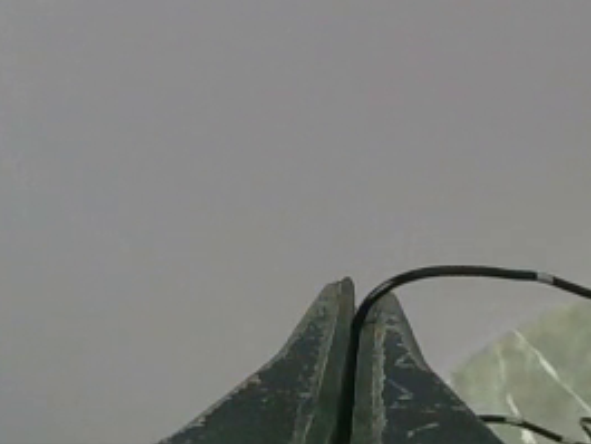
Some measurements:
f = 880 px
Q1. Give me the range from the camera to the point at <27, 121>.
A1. approximately 51.3 centimetres

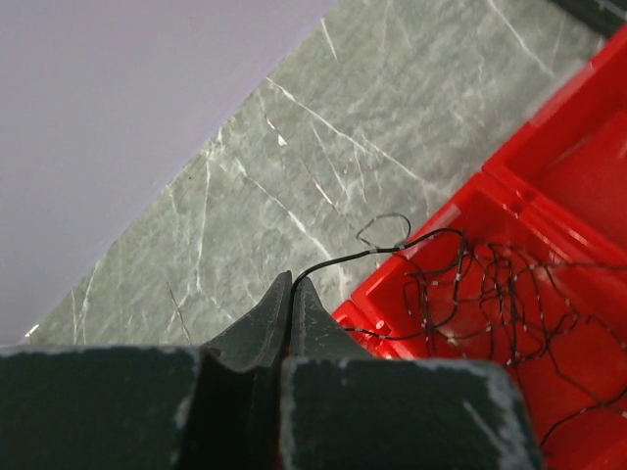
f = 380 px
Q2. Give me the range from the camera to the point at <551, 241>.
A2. approximately 21.6 centimetres

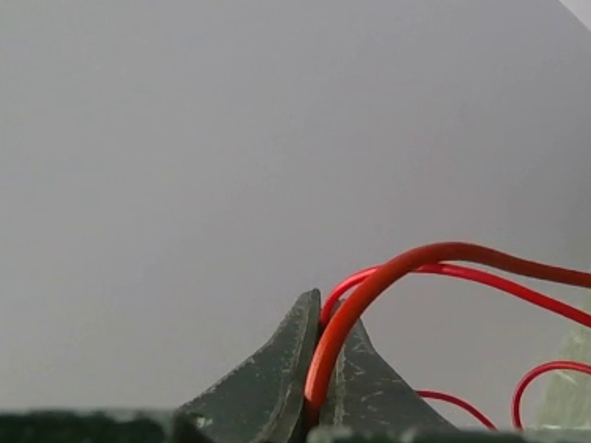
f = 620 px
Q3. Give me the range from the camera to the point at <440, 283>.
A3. approximately 82.3 centimetres

